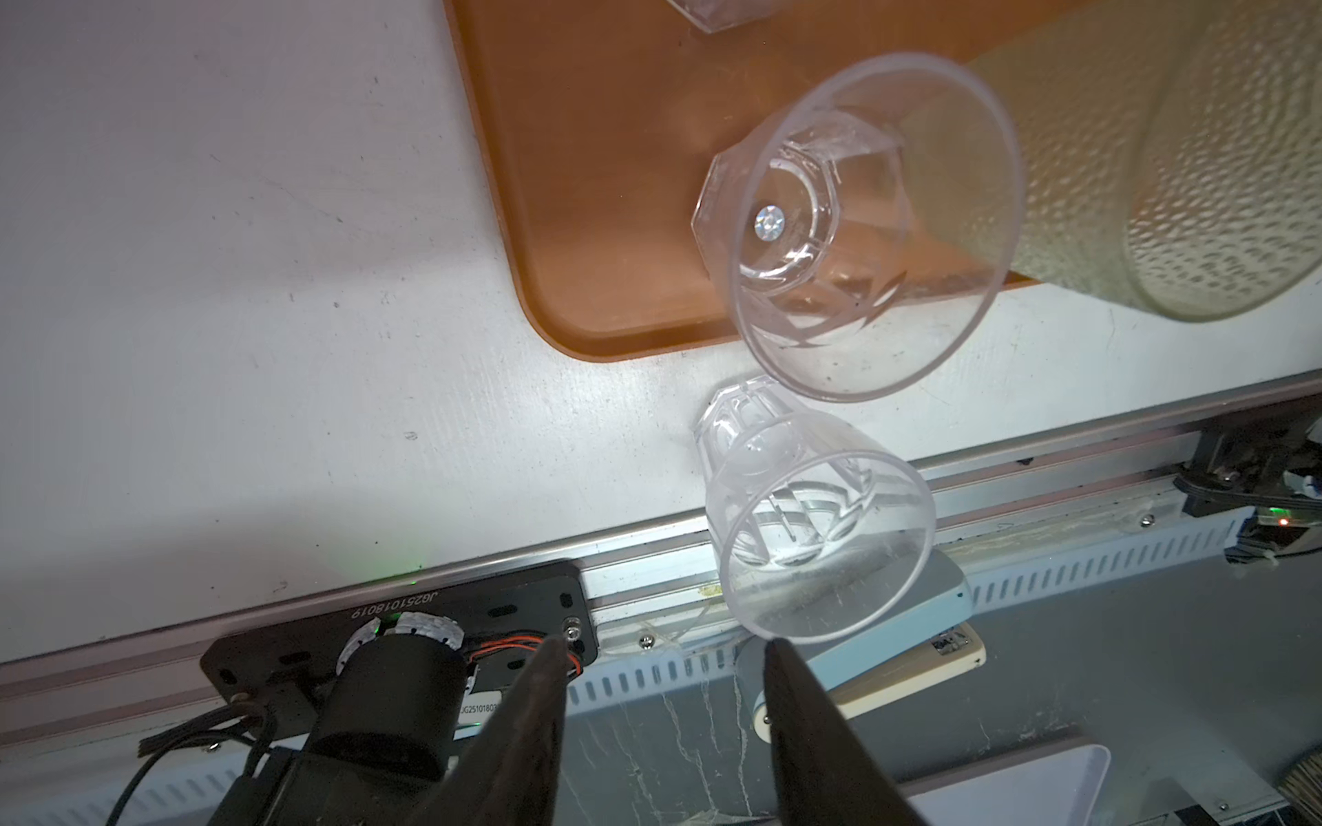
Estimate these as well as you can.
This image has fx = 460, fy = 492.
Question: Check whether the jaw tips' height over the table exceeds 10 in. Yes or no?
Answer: no

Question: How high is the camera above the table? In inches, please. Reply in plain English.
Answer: It's 8.4 in up.

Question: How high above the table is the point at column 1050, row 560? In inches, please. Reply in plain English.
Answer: It's 0.0 in up.

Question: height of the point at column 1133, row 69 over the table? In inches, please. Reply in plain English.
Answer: It's 4.3 in up.

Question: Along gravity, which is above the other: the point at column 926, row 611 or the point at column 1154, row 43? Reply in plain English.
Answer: The point at column 1154, row 43 is higher.

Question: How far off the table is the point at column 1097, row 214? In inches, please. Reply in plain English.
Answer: It's 4.4 in up.

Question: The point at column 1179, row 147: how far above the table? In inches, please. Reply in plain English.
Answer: Its height is 4.7 in.

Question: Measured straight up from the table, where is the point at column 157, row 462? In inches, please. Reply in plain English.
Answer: It's 0.0 in up.

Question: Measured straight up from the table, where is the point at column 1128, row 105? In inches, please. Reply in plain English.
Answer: Its height is 4.4 in.

